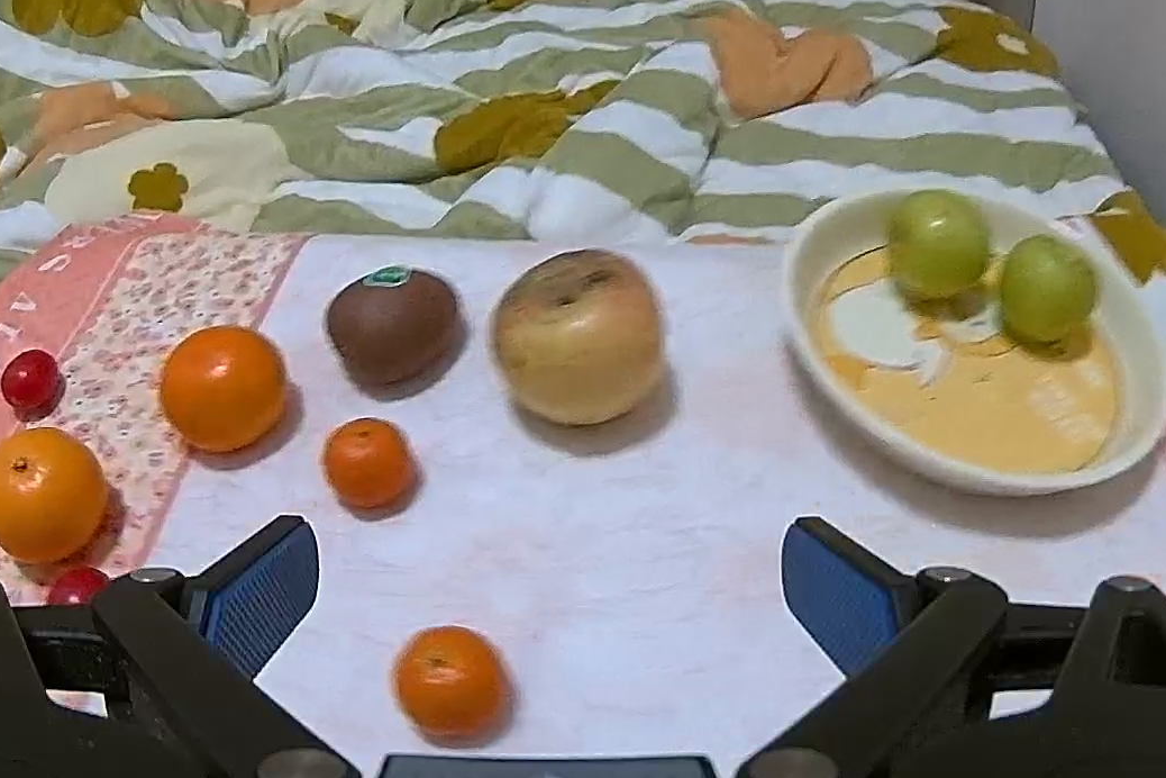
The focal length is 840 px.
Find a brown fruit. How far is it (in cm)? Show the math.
Position in the image: (579, 331)
Edge pixels: (548, 259), (612, 418)
Span in the image = sqrt((612 - 548)^2 + (418 - 259)^2) = 171 px
Real span ≈ 7.1 cm
Depth = focal length * real span / span in the image = 840 * 7.1 / 171 = 34.9 cm
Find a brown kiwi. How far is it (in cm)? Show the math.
Position in the image: (392, 325)
Edge pixels: (337, 352), (454, 294)
Span in the image = sqrt((454 - 337)^2 + (352 - 294)^2) = 131 px
Real span ≈ 5.9 cm
Depth = focal length * real span / span in the image = 840 * 5.9 / 131 = 37.8 cm
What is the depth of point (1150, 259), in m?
0.535
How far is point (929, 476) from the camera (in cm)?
30.8
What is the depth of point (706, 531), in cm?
31.6
